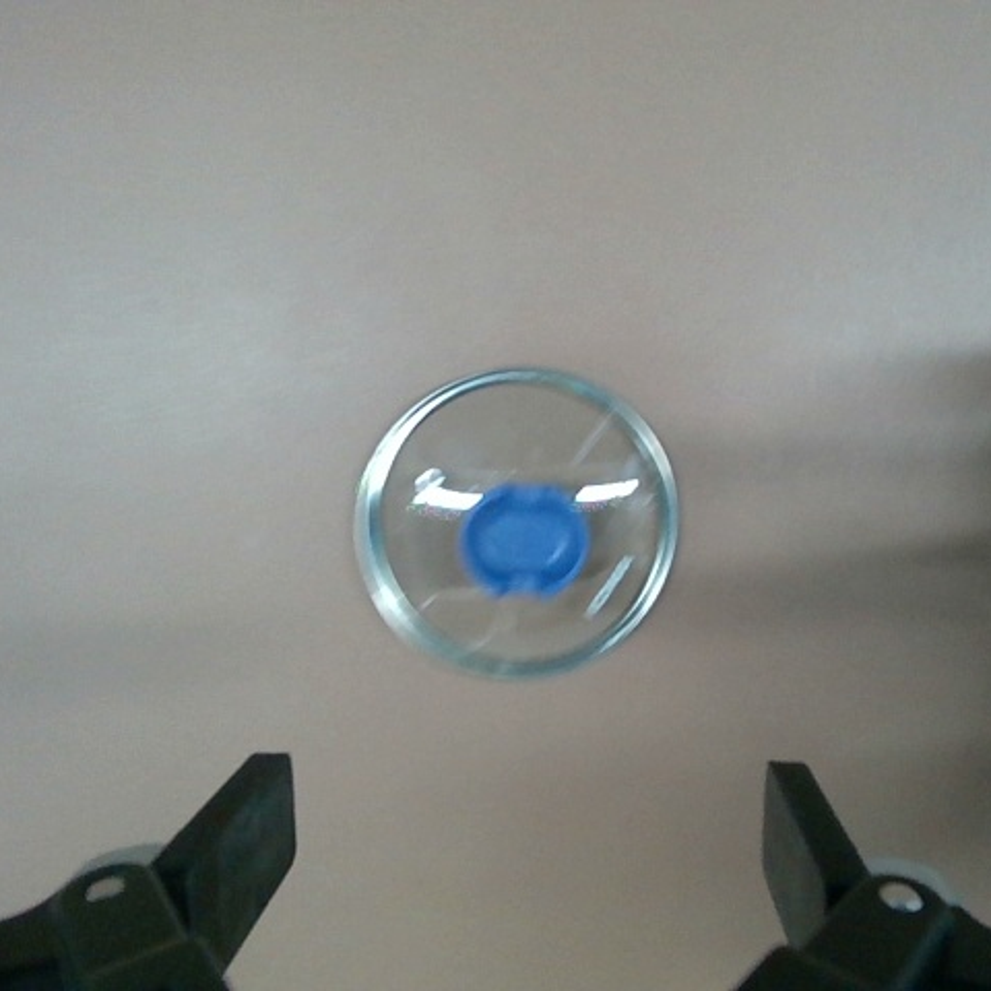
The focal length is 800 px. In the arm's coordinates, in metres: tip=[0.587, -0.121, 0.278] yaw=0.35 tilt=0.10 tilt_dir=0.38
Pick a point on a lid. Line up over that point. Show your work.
Lid: at (519, 523)
Going straight down, the gripper lands at: (514, 589)
Error right in the image ≈ 0.003 m
Error up in the image ≈ 0.033 m
Image right, in the arm's axes = (cos(yaw), sin(yaw)) = (cos(0.35), sin(0.35)) = (0.939, 0.343)
Image up, in the arm's axes = (-sin(yaw), cos(yaw)) = (-0.343, 0.939)
Move = error right × image right + error up × image up = 0.003 × (0.939, 0.343) + 0.033 × (-0.343, 0.939) = (-0.009, 0.032) m
Goal = tip + move = (0.587, -0.121) + (-0.009, 0.032) = (0.578, -0.089) m
Distance to move = √((-0.009)² + 0.032²) = 0.033 m
Lined up before the move (within 0.02 m)? 0.033 ≥ 0.02, so no
